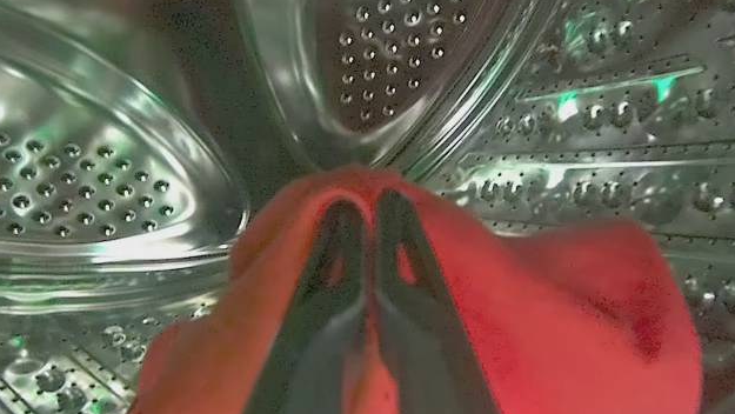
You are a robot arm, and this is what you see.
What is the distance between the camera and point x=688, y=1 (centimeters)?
It's 32.8 cm away.
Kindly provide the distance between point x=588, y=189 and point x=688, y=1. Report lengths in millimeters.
I'd say 126 mm.
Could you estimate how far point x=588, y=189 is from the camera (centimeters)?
About 36.5 cm from the camera.
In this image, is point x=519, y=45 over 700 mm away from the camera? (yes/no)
no
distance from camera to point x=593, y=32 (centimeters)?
I'd say 36.6 cm.
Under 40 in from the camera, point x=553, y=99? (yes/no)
yes
